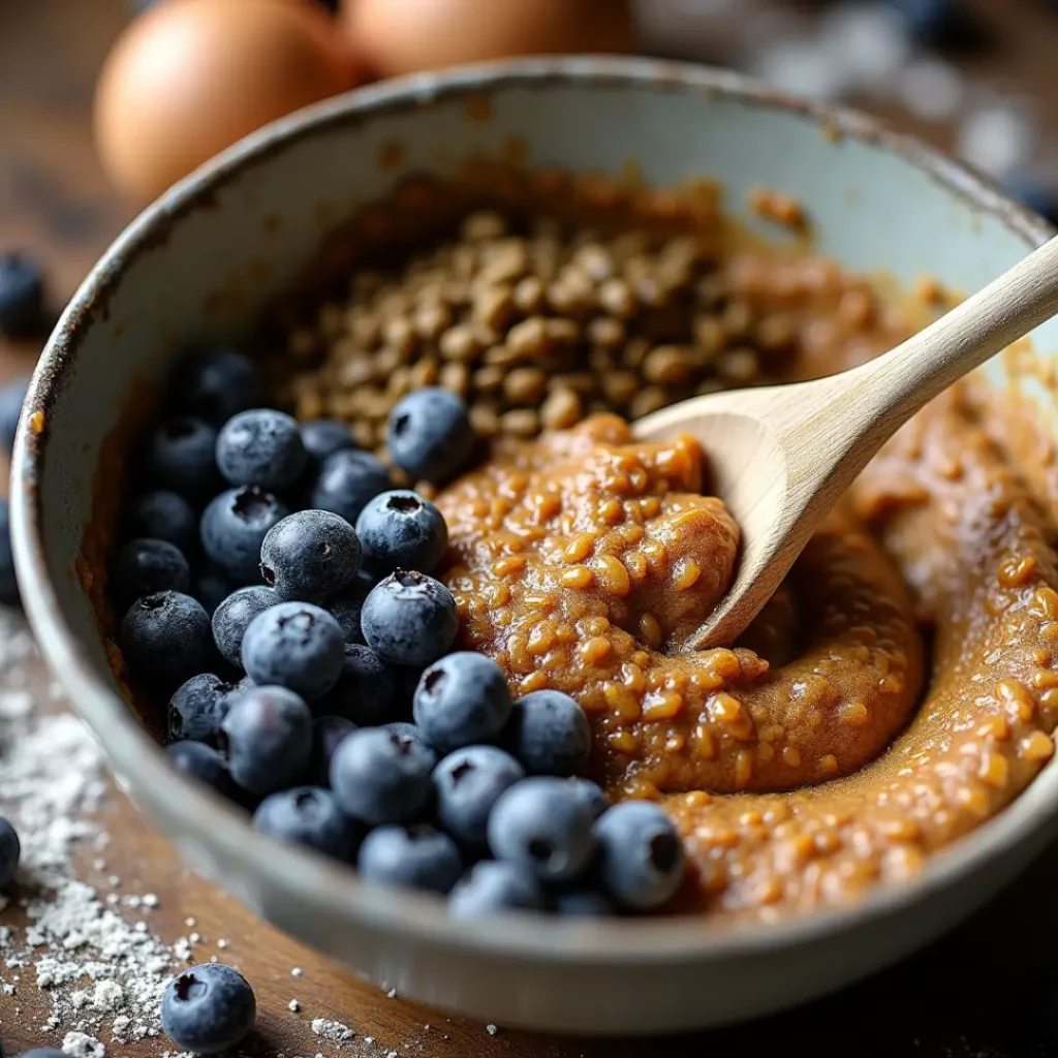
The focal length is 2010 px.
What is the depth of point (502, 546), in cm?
31.9
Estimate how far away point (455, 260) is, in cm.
37.0
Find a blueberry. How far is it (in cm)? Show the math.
Position in the image: (267, 739)
Opposite edges: (261, 792), (273, 687)
Apparent size = √((273 - 261)² + (792 - 687)²) = 106 px
Real size ≈ 1.5 cm
Depth = focal length · real size / apparent size = 2010 · 1.5 / 106 = 28.4 cm
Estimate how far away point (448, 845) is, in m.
0.278
